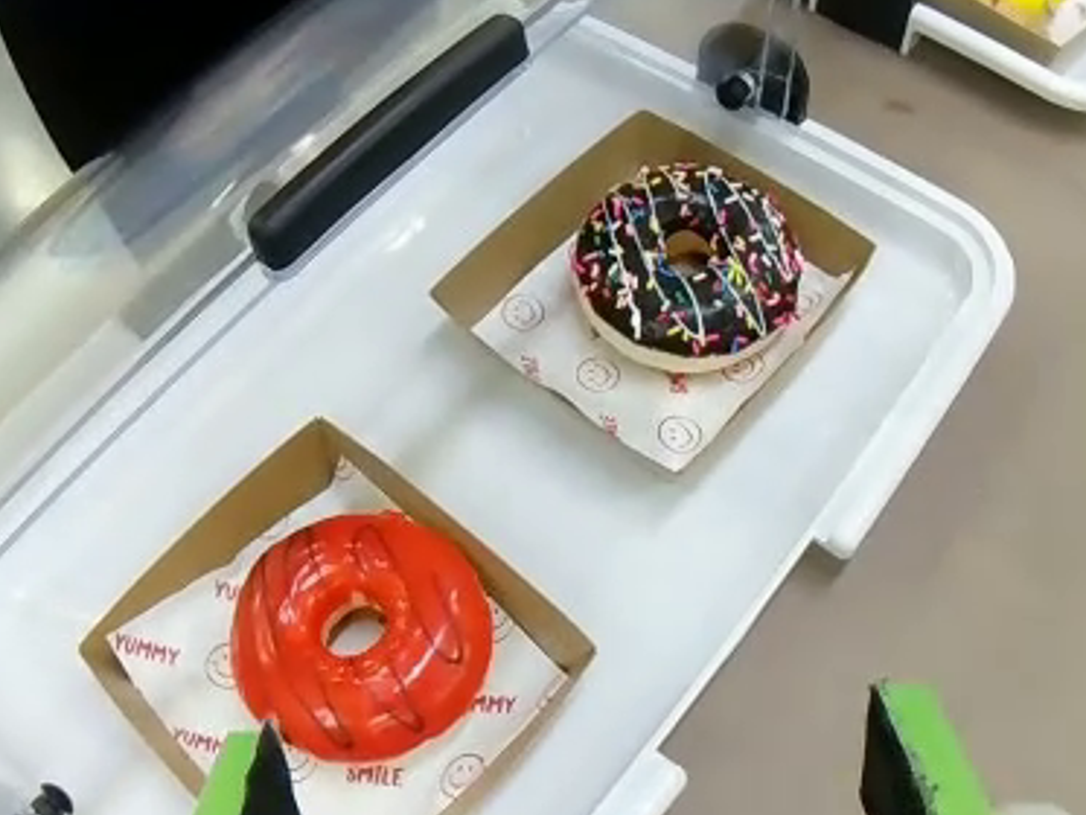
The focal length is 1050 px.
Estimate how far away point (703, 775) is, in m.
0.361
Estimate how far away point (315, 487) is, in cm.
40.8
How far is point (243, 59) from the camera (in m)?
0.307
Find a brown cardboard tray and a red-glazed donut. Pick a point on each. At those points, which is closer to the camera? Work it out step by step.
Brown cardboard tray: at (298, 467), depth ≈ 39.9 cm
Red-glazed donut: at (374, 705), depth ≈ 33.9 cm
Compare the depths: 33.9 < 39.9
Closer: red-glazed donut
